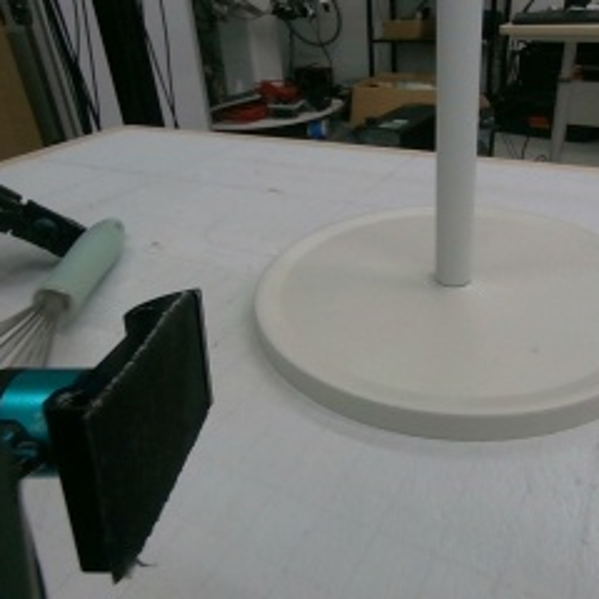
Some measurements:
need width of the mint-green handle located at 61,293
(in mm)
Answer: About 23 millimetres, judging by the image.
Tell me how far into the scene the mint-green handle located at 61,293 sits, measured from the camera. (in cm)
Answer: The camera is 29.0 centimetres from the mint-green handle located at 61,293.
